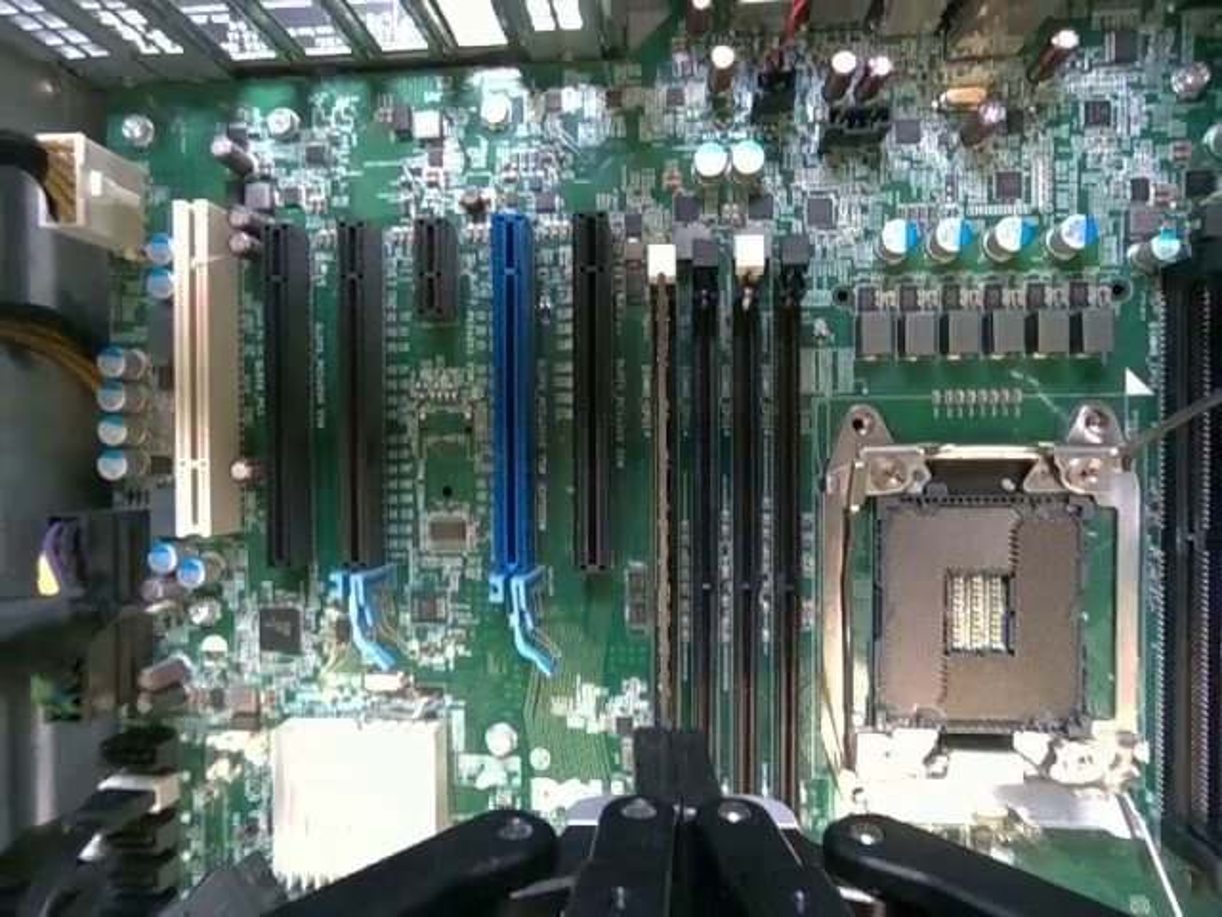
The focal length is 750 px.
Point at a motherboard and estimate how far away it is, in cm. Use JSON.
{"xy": [701, 383], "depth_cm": 19.0}
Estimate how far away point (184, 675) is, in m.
0.206
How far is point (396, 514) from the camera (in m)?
0.202
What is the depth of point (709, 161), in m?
0.184
